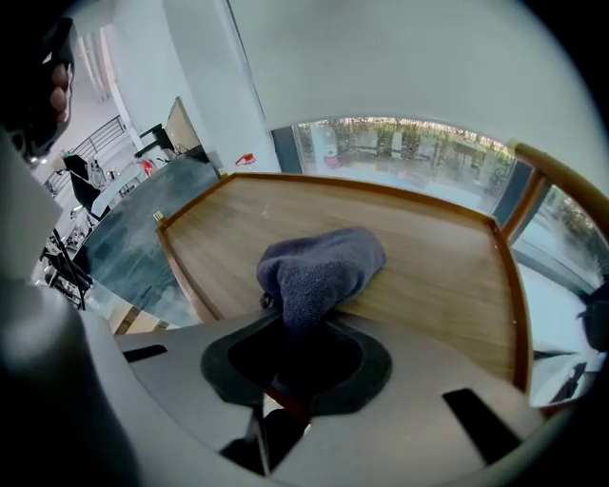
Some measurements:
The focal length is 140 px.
Operator: Can you measure the cloth at (328, 265) to the spot at (271, 143), in cm?
Robot: approximately 63.2 cm
Operator: Can you measure the spot at (428, 296) to the spot at (211, 171), in cm?
Robot: approximately 57.4 cm
Operator: Can you measure the spot at (399, 245) to the spot at (404, 207), in cm?
Robot: approximately 8.1 cm
Operator: Can you measure the spot at (309, 292) to the spot at (396, 304), in cm?
Robot: approximately 8.4 cm
Operator: What depth does the camera see the cloth at (328, 265) at, in cm?
Robot: approximately 10.0 cm
Operator: For this photo, is the spot at (396, 304) or the spot at (211, 171) closer to the camera?
Robot: the spot at (396, 304)
Operator: what is distance of the spot at (309, 292) to the camera
Answer in cm.
Robot: approximately 9.0 cm
Operator: I need to know: is the spot at (399, 245) nearer the camera than the spot at (271, 143) is?
Robot: yes
